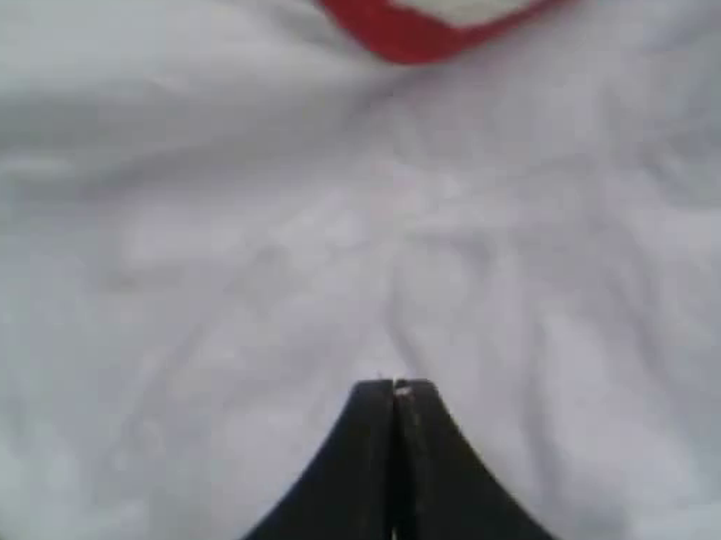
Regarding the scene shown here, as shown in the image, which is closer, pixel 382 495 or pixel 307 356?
pixel 382 495

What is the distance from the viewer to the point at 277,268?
7.00 inches

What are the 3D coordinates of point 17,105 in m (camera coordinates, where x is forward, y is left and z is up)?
(0.197, 0.094, 0.045)

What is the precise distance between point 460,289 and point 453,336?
0.037 ft

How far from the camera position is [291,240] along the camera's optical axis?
0.582 feet

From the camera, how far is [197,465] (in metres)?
0.175

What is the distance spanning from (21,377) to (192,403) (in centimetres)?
4.6

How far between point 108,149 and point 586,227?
12.6 centimetres

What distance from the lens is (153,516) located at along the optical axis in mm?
175

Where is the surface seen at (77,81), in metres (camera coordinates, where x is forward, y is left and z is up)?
(0.194, 0.077, 0.052)

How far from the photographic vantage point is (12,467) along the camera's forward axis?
18.1 cm

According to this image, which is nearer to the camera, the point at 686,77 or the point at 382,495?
the point at 382,495

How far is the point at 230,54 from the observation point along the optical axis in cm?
18.6

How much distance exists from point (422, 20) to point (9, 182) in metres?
0.119

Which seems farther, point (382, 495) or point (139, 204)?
point (139, 204)

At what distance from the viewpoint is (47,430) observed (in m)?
0.182

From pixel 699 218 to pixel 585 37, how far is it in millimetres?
51

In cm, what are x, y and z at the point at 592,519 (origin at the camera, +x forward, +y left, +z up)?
(16.0, -5.3, -5.7)

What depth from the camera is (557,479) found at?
16.2 cm

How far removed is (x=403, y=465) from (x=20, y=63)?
16.7 cm

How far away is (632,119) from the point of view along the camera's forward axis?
6.35 inches
